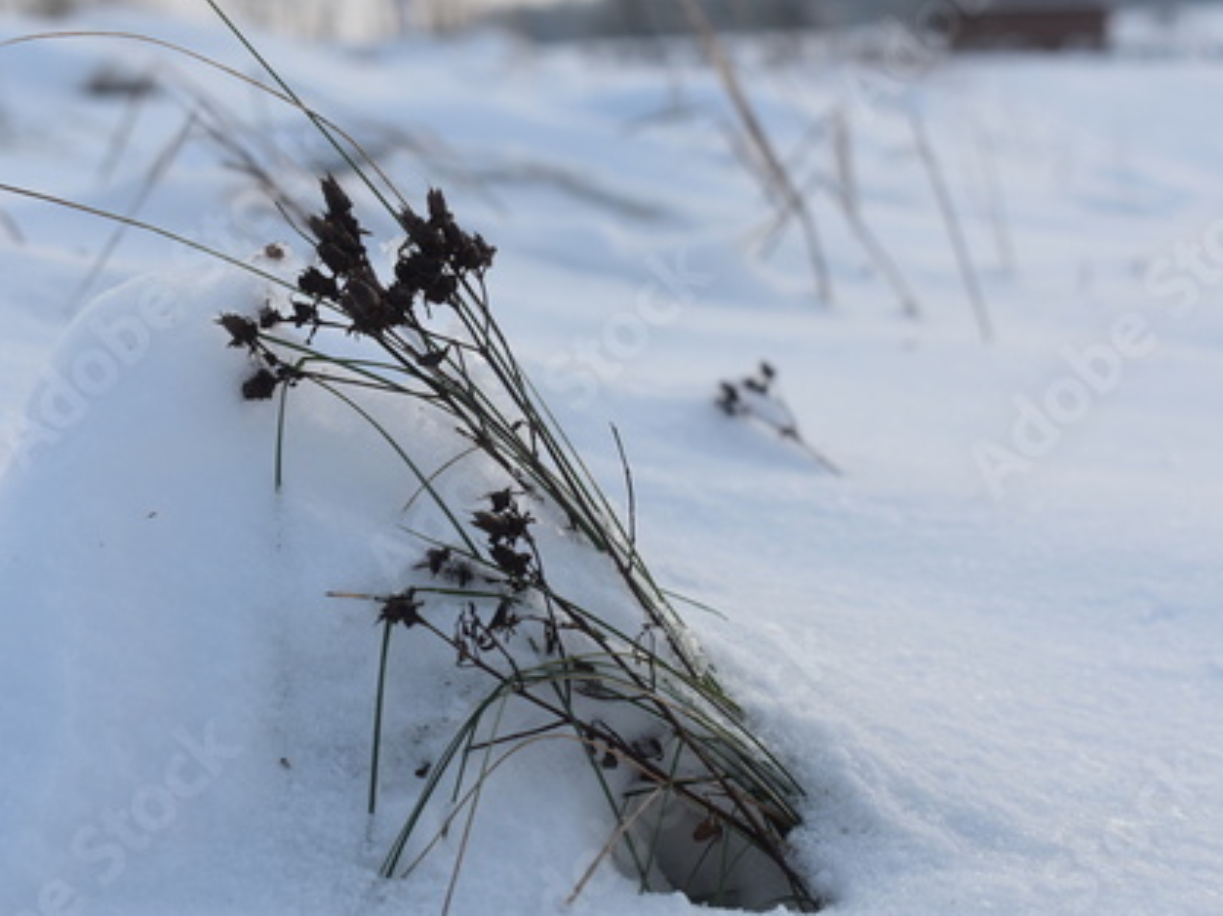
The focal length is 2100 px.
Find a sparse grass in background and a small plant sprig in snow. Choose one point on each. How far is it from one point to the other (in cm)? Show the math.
Sparse grass in background: at (762, 150), depth ≈ 170.5 cm
Small plant sprig in snow: at (768, 411), depth ≈ 129.2 cm
Offset across the image ≈ 21.7 cm
Depth offset = 170.5 − 129.2 = 41.3 cm
Total distance = √(offset across the image² + depth offset²) = √(21.7² + 41.3²) = 46.7 cm
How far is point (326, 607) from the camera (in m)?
0.943
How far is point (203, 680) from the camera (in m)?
0.924
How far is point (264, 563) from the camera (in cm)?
94.3
